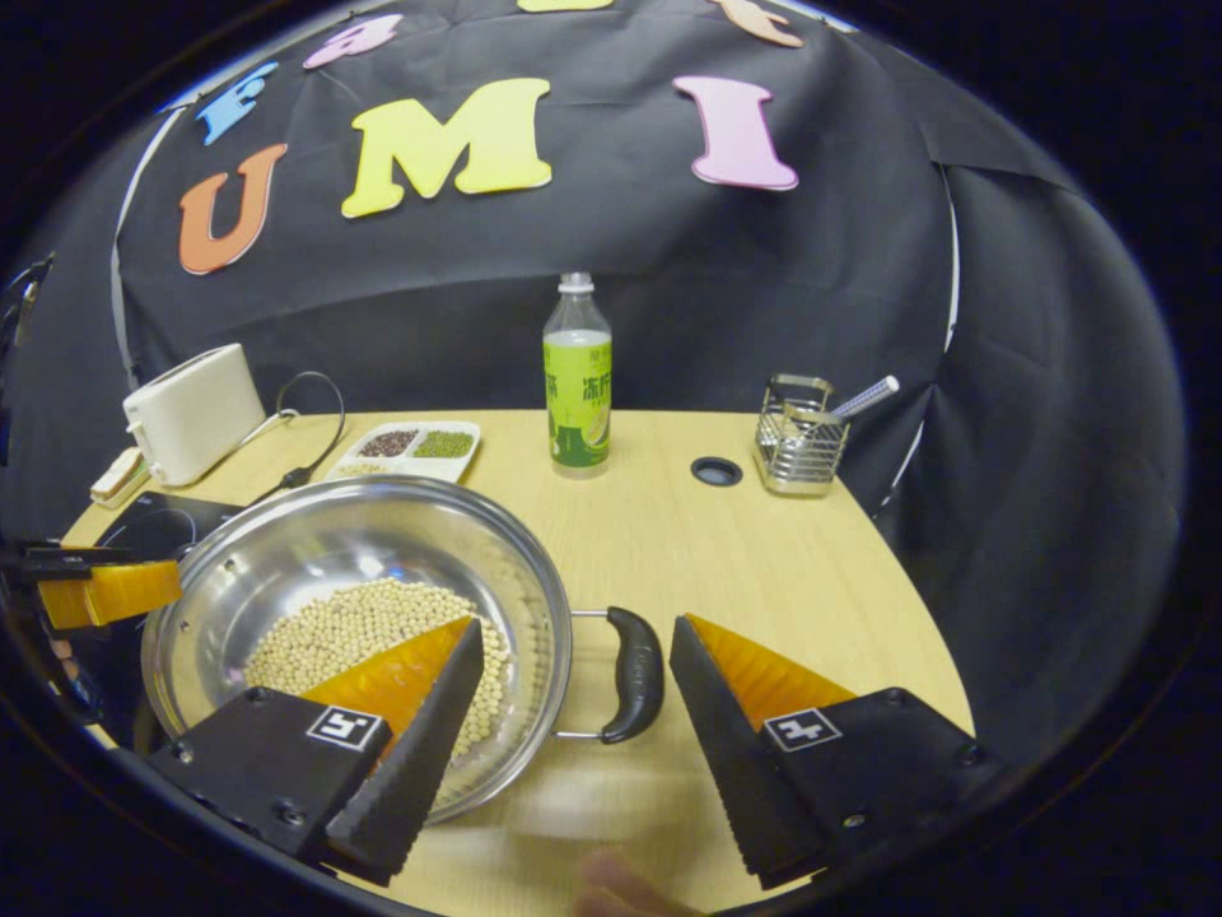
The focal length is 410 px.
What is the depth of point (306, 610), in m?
0.237
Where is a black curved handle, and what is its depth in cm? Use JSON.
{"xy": [637, 638], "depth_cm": 17.4}
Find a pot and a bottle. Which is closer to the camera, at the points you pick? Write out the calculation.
Pot: pixel (343, 533), depth ≈ 27.5 cm
Bottle: pixel (579, 329), depth ≈ 33.3 cm
Depths: 27.5 < 33.3
Closer: pot
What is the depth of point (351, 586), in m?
0.268
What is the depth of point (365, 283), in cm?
54.5
